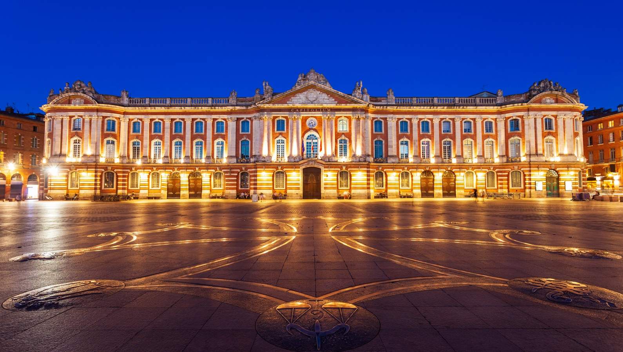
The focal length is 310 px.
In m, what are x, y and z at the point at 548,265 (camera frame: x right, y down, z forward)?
(5.21, 1.98, 6.88)

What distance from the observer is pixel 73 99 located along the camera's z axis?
143 feet

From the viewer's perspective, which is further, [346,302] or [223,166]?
[223,166]

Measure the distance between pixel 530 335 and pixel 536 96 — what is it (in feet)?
167

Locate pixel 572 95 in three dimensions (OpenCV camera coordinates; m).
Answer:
(37.80, -11.65, 45.22)

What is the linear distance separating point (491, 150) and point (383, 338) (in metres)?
49.6

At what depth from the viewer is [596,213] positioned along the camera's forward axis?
64.6 ft

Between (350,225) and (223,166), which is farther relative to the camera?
(223,166)

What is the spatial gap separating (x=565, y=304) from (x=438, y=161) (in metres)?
43.5

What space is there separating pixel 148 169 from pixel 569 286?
48929mm

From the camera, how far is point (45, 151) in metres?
45.0

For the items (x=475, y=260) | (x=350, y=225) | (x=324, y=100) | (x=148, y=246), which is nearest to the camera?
(x=475, y=260)

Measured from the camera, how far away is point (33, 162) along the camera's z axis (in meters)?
56.1

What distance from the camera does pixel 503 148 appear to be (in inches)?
1775

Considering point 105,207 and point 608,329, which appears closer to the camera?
point 608,329

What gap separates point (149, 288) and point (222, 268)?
160cm

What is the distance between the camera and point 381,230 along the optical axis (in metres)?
12.7

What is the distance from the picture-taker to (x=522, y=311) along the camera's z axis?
438 cm

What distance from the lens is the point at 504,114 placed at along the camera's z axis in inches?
1775

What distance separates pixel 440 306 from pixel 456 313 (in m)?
0.29

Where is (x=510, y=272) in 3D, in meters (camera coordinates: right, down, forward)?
(4.08, 1.98, 6.42)

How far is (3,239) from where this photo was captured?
10.8 m

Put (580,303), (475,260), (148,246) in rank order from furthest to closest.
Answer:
(148,246), (475,260), (580,303)
